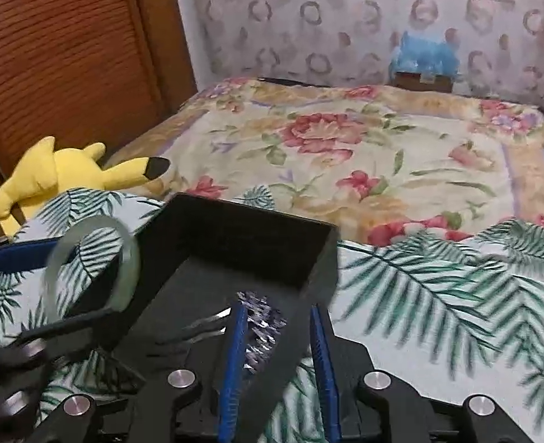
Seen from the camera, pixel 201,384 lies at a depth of 7.7 cm.
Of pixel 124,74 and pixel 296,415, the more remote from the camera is pixel 124,74.
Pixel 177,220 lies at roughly 25.7 cm from the camera.
